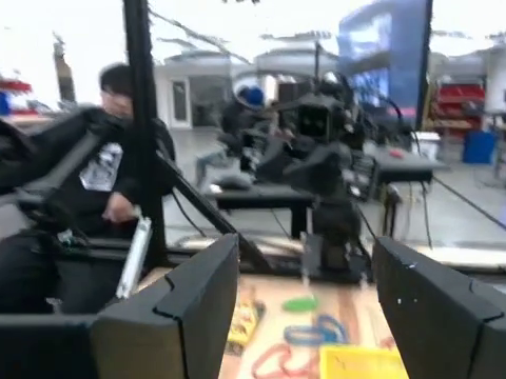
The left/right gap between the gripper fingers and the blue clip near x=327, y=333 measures 7 cm to the right.
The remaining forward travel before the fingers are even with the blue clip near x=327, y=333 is 31 cm.
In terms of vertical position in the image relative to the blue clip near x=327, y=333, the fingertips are further up.
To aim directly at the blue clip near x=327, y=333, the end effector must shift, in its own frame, down.
